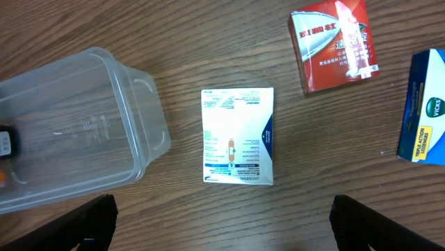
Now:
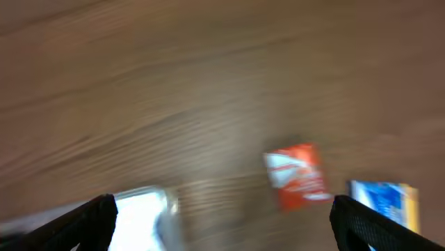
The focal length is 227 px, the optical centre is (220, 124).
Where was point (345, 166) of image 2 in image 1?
[413, 32]
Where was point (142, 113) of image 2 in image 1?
out of view
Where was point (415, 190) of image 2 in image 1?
out of view
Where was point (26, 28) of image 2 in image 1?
out of view
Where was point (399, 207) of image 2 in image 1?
out of view
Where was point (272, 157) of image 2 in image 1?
[299, 17]
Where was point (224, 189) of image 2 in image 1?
[232, 71]
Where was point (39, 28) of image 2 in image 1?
out of view
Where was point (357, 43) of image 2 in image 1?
out of view
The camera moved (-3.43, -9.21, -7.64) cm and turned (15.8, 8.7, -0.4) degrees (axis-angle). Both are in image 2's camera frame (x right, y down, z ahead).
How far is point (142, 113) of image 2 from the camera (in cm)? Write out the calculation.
Match in image 1: out of view, so can't triangulate
Estimated depth ≈ 39.2 cm
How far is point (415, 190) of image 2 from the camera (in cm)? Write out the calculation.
Match in image 1: out of view, so can't triangulate
Estimated depth ≈ 35.0 cm
